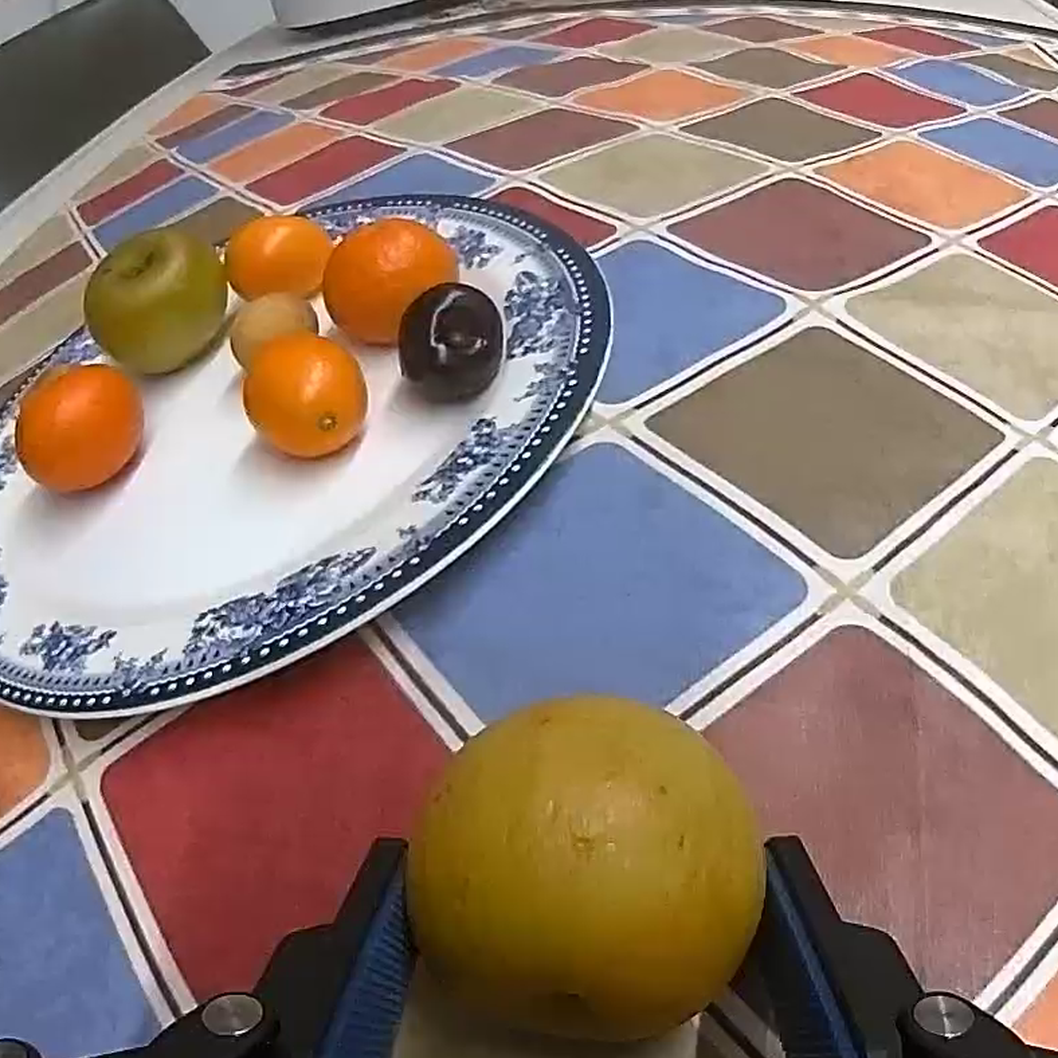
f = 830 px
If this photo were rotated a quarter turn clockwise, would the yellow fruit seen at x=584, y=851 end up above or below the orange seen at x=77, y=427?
Below

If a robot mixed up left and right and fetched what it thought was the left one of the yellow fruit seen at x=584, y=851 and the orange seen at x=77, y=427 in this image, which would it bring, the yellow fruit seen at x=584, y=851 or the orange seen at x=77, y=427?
The yellow fruit

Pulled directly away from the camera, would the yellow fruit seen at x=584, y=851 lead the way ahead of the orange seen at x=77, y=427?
No

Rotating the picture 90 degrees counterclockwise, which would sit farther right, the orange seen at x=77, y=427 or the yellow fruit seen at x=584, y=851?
The yellow fruit

